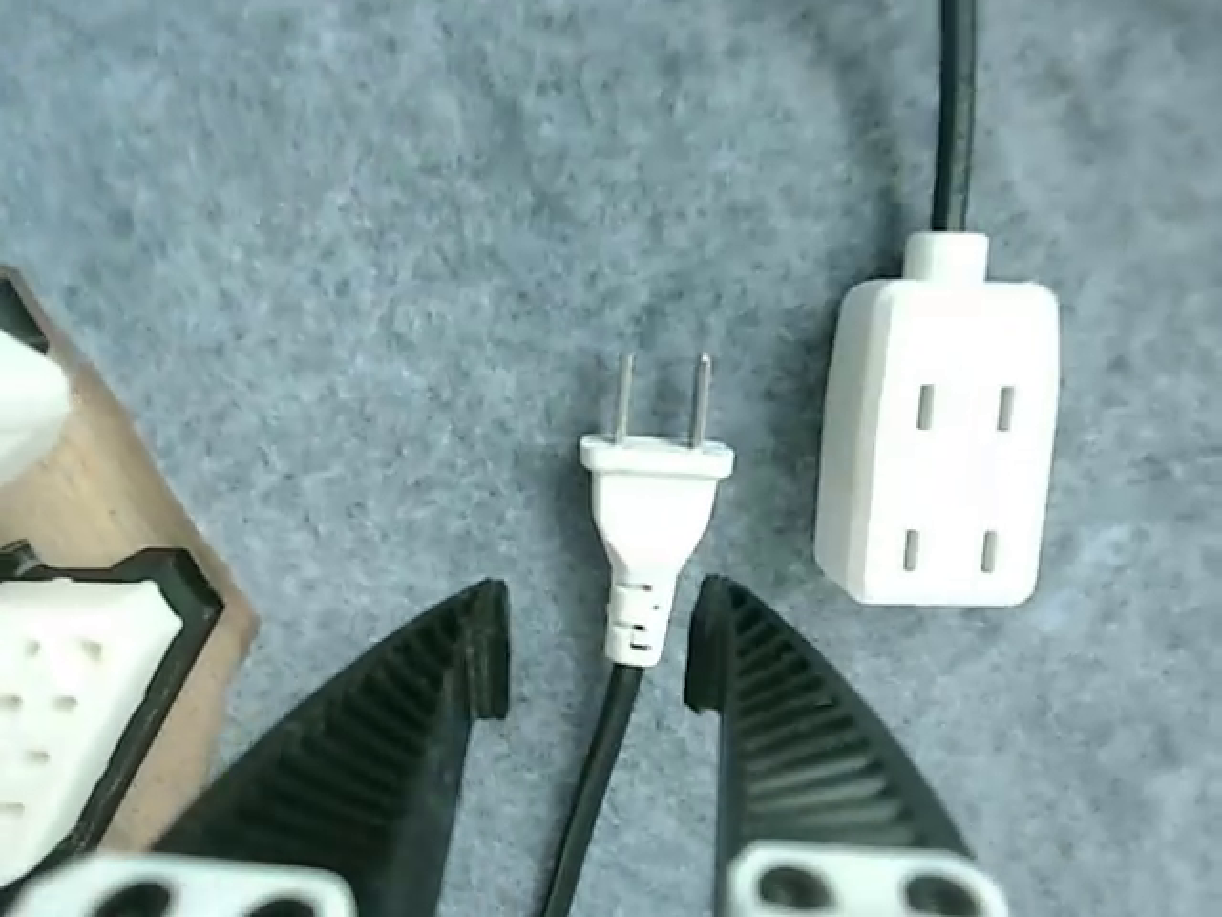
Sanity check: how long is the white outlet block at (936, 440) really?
6.0 cm.

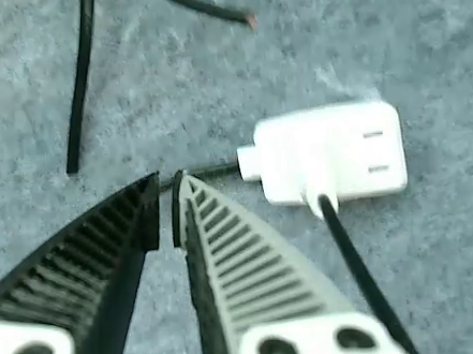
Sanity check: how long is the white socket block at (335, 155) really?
5.4 cm.

